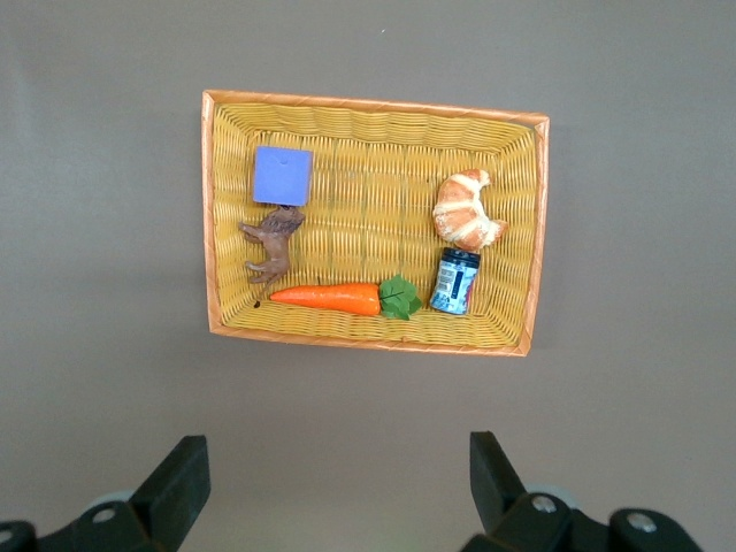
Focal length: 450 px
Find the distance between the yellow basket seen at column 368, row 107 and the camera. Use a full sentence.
The yellow basket seen at column 368, row 107 sits 49.3 cm from the camera.

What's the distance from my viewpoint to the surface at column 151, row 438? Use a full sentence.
The distance from the camera to the surface at column 151, row 438 comes out to 62.5 cm.

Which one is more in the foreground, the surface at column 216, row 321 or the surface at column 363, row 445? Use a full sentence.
In the depth comparison of the surface at column 216, row 321 and the surface at column 363, row 445, the closer one is the surface at column 216, row 321.

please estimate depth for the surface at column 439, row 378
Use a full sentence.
Looking through the camera, the surface at column 439, row 378 is about 61.1 cm away.

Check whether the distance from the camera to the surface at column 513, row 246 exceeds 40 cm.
Yes.

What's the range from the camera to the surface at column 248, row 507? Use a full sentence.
The picture puts the surface at column 248, row 507 at a depth of 64.1 cm.

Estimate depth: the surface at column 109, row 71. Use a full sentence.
In camera coordinates, the surface at column 109, row 71 has a depth of 55.3 cm.

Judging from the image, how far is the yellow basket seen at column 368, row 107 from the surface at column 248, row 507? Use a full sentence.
The Euclidean distance from the yellow basket seen at column 368, row 107 to the surface at column 248, row 507 measures 57.1 cm.

